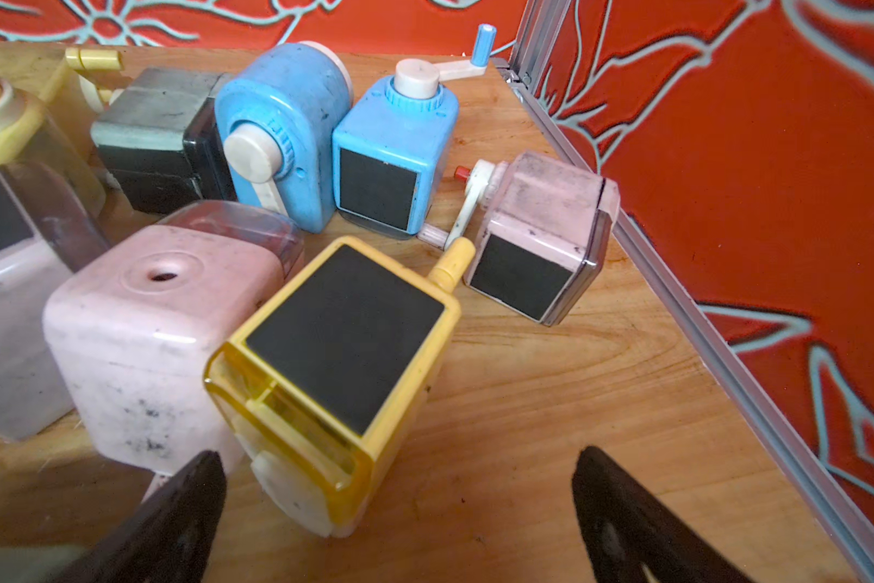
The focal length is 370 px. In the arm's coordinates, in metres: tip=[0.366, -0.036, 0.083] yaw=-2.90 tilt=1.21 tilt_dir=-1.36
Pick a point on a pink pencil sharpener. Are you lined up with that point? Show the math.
Pink pencil sharpener: pixel (145, 312)
Going straight down, the gripper lands at: (388, 519)
Offset right in the picture ≈ -0.072 m
Offset up in the picture ≈ 0.030 m
Picture right, in the arm's axes = (cos(yaw), sin(yaw)) = (cos(-2.90), sin(-2.90)) = (-0.971, -0.239)
Picture up, in the arm's axes = (-sin(yaw), cos(yaw)) = (0.239, -0.971)
Move = offset right × picture right + offset up × picture up = -0.072 × (-0.971, -0.239) + 0.030 × (0.239, -0.971) = (0.077, -0.012) m
Target = tip + move = (0.366, -0.036) + (0.077, -0.012) = (0.443, -0.048) m
Length of the move = √(0.077² + (-0.012)²) = 0.078 m
Lined up (within 0.02 m)? 0.078 ≥ 0.02, so no
